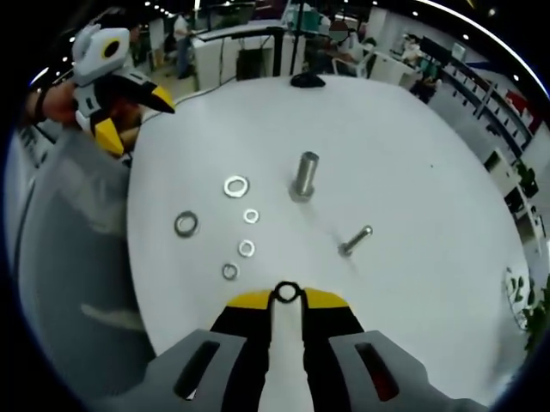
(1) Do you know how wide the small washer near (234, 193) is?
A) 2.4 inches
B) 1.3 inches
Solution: B)
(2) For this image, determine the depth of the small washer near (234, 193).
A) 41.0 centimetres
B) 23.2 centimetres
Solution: B)
